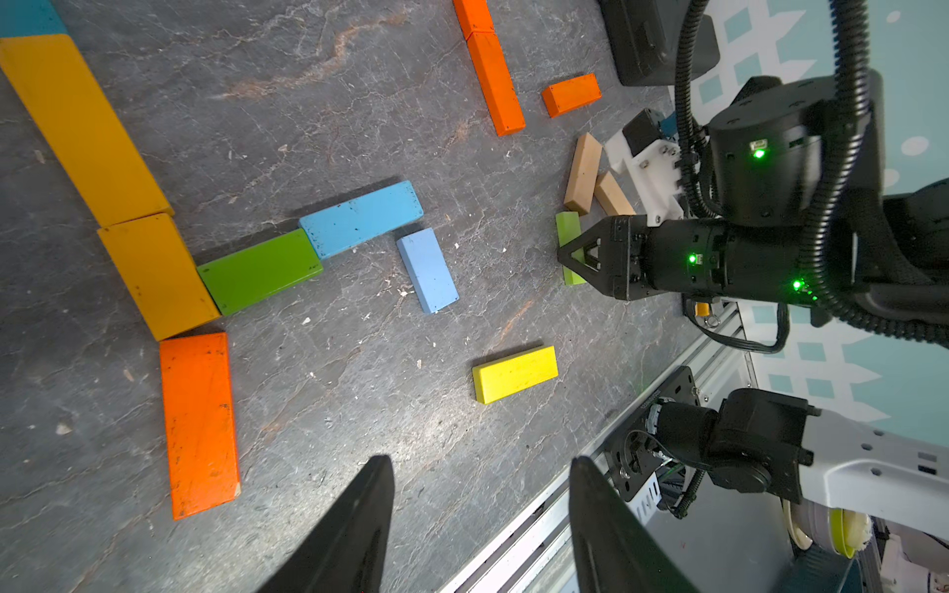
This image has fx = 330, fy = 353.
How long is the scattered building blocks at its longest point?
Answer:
Looks like 8 centimeters.
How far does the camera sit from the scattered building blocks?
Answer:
The camera is 24 centimeters from the scattered building blocks.
